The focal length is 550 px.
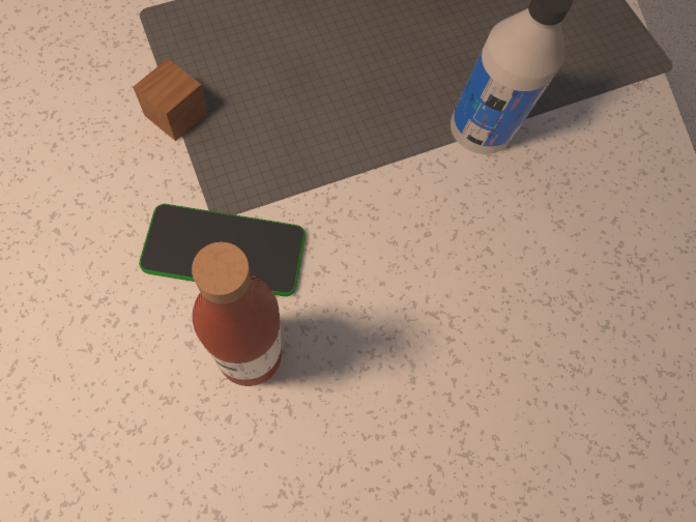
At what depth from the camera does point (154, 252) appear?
52.1 cm

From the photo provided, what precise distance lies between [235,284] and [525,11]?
1.163ft

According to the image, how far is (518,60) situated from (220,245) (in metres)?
0.328

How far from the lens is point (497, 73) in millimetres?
500

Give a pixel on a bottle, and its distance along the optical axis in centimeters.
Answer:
[510, 76], 49.4 centimeters

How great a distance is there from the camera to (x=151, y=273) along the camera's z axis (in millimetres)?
518

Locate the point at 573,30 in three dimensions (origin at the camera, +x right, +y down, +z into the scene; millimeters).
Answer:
(265, -273, 678)

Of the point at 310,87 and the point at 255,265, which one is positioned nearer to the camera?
the point at 255,265

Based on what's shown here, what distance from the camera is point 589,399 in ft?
1.716

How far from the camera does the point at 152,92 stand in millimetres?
537

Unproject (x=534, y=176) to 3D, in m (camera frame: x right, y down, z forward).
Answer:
(0.196, -0.089, 0.602)

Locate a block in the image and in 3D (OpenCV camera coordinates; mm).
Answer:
(171, 98), at (-175, -161, 537)

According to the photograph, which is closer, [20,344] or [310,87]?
[20,344]

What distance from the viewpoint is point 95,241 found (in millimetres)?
527

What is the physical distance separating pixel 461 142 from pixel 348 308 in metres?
0.222

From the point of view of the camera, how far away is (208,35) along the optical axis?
2.059 ft

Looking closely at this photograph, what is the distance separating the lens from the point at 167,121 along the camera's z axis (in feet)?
1.787

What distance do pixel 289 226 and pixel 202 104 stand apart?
0.536ft

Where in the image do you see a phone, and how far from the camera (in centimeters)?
(202, 228), 53.5 centimeters
